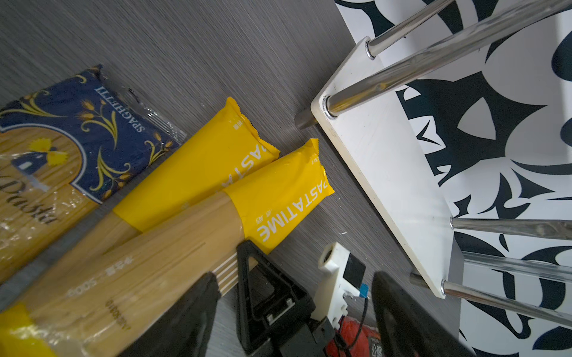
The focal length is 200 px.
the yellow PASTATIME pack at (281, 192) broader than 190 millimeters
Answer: No.
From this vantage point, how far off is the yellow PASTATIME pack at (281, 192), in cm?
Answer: 23.2 centimeters.
